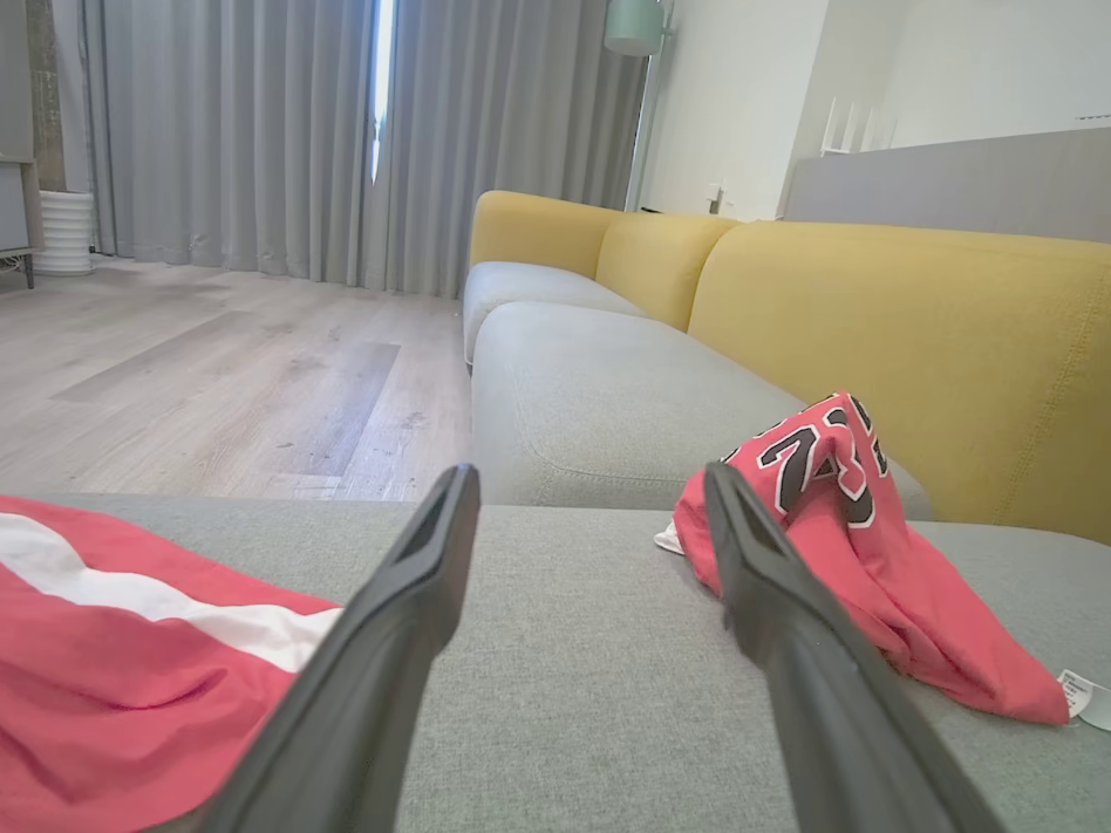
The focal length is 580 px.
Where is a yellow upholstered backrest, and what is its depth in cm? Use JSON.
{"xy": [1027, 350], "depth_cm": 69.1}
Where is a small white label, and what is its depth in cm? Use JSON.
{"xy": [1095, 705], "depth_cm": 29.6}
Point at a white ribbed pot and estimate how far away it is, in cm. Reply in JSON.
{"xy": [63, 260], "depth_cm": 238.4}
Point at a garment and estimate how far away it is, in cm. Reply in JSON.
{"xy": [813, 465], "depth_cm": 31.0}
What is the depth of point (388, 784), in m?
0.06
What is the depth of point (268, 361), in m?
1.82
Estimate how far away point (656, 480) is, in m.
0.63
